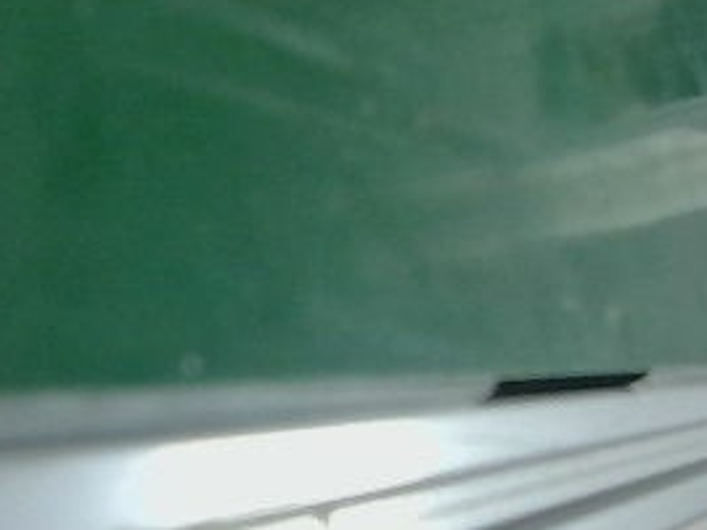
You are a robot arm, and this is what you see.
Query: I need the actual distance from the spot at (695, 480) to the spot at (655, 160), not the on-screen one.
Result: 1.9 inches
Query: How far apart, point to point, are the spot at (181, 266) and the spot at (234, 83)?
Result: 0.6 inches
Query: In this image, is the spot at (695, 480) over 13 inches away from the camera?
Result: Nope
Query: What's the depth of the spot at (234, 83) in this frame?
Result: 3.5 inches
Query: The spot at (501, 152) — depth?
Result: 5.0 inches
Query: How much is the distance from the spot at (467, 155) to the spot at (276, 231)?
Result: 1.3 inches
